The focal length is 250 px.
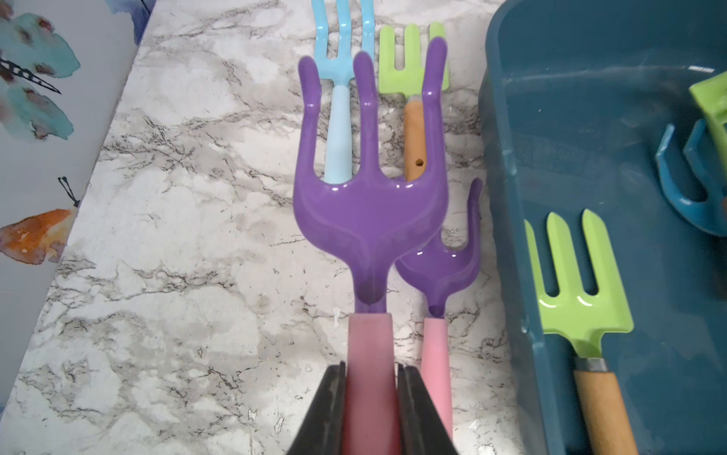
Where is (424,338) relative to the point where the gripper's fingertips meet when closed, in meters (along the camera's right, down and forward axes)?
(0.043, 0.024, 0.095)

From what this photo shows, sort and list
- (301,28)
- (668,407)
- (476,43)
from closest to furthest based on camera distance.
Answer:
(668,407) → (476,43) → (301,28)

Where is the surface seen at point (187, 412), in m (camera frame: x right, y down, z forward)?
(-0.144, 0.135, 0.203)

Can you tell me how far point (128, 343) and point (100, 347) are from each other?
2.6 cm

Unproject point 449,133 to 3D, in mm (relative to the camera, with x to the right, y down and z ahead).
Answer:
(79, -88, 244)

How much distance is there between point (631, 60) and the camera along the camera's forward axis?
8.88 inches

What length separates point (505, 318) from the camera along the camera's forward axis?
19.9cm

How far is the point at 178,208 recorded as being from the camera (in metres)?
0.248

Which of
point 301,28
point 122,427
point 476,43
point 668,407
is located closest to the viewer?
point 668,407

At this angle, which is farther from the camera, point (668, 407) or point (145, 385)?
point (145, 385)

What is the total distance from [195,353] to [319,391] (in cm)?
19.9

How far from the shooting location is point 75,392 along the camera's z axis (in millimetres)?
214

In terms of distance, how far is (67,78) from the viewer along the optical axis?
299 millimetres

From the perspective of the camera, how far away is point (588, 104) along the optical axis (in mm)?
232

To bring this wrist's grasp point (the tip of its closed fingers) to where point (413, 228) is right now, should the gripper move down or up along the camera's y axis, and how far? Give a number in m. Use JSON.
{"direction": "up", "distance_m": 0.051}

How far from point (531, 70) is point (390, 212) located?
233 millimetres

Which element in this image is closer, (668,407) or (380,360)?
(380,360)

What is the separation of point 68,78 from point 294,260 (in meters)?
0.355

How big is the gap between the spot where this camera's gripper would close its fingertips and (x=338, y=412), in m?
0.031

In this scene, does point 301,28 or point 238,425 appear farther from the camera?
point 301,28

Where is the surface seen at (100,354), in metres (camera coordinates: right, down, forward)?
(-0.231, 0.099, 0.220)

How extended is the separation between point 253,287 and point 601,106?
0.348 meters

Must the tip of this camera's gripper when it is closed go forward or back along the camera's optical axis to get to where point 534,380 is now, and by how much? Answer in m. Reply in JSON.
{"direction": "forward", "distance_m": 0.037}

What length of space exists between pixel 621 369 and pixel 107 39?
637 millimetres

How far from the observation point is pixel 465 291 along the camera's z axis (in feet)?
0.679

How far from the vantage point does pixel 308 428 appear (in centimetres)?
6.2

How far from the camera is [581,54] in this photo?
224 mm
